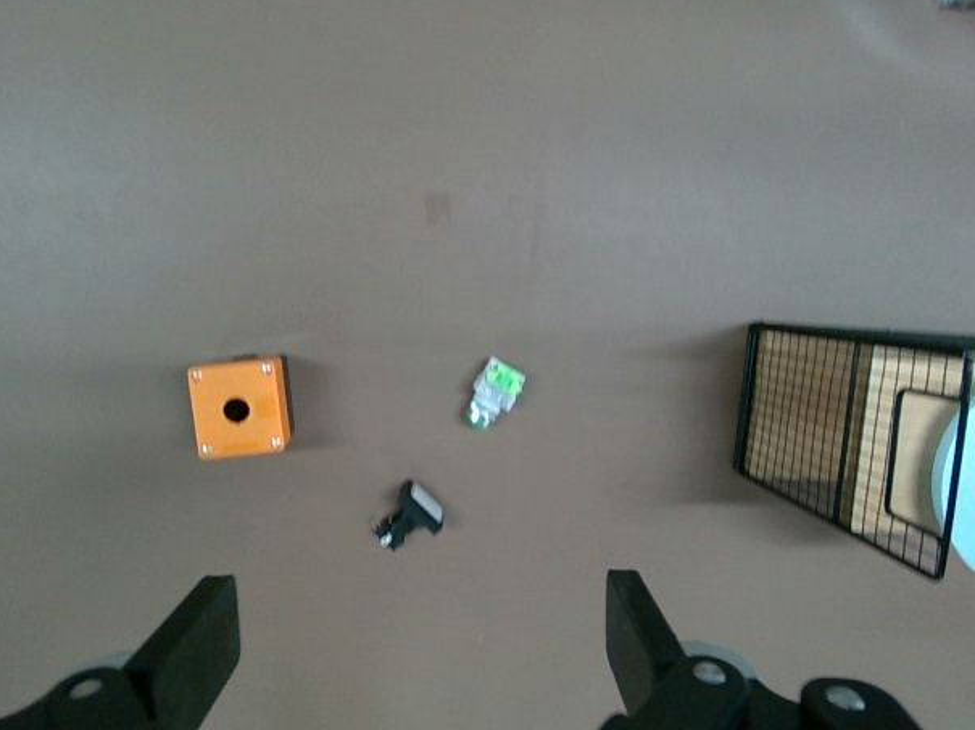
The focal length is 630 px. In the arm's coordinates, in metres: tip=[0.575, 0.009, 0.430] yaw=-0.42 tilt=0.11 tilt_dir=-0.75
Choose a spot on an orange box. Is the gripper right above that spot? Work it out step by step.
Orange box: pixel (242, 395)
Going straight down, the gripper lands at: (406, 360)
Gap right in the image ≈ -0.138 m
Gap up in the image ≈ -0.015 m
Image right, in the arm's axes = (cos(yaw), sin(yaw)) = (cos(-0.42), sin(-0.42)) = (0.913, -0.408)
Image up, in the arm's axes = (-sin(yaw), cos(yaw)) = (0.408, 0.913)
Move = gap right × image right + gap up × image up = -0.138 × (0.913, -0.408) + (-0.015) × (0.408, 0.913) = (-0.132, 0.043) m
New position = tip + move = (0.575, 0.009) + (-0.132, 0.043) = (0.443, 0.052) m
Length of the move = √((-0.132)² + 0.043²) = 0.139 m
Lined up (within 0.02 m)? 0.139 ≥ 0.02, so no
